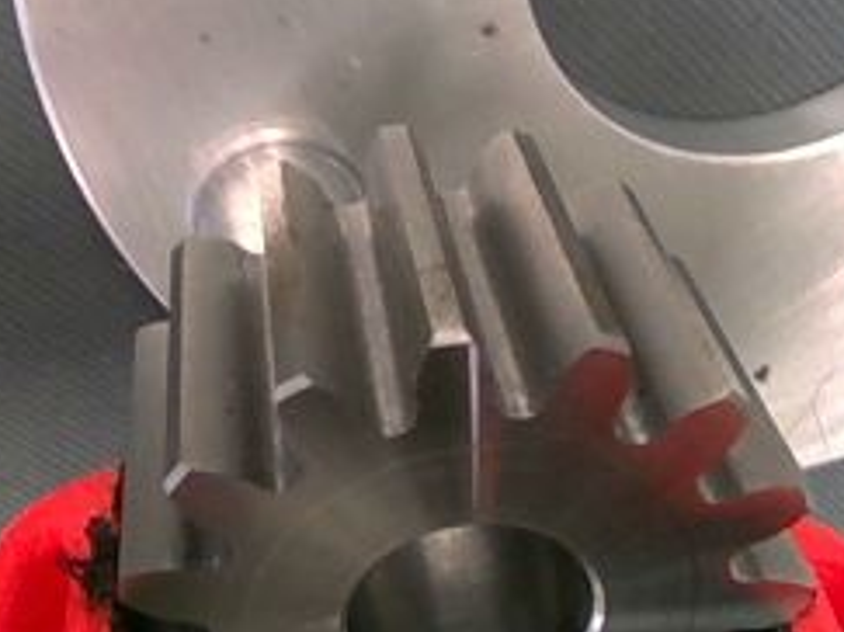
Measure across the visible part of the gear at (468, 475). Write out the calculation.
Physical span ≈ 3.9 cm
Edges: (123, 524), (777, 433)
Span in pixels = √((777 - 123)² + (524 - 433)²) = 660 px
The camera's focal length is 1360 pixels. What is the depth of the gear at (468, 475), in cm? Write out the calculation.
Depth = focal length · physical span / span in pixels = 1360 · 3.9 / 660 = 8.0 cm
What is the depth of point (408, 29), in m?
0.119
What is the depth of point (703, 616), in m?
0.082
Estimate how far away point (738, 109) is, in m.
0.134
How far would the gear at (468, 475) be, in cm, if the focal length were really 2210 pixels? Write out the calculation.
Depth = focal length · physical span / span in pixels = 2210 · 3.9 / 660 = 13.1 cm
